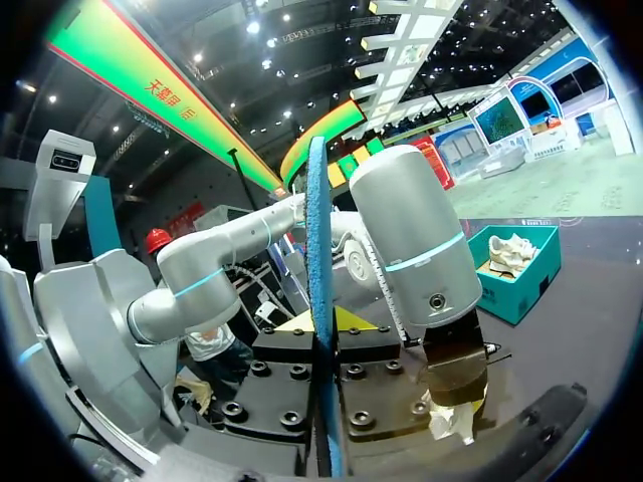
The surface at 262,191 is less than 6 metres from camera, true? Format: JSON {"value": false}
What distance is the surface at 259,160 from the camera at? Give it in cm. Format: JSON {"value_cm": 751.2}
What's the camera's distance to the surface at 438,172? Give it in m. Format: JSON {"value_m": 6.777}
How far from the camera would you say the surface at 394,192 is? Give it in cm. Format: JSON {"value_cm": 18.6}
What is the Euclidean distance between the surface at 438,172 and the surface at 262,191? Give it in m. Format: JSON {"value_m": 6.780}
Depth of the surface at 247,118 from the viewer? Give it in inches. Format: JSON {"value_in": 244.8}
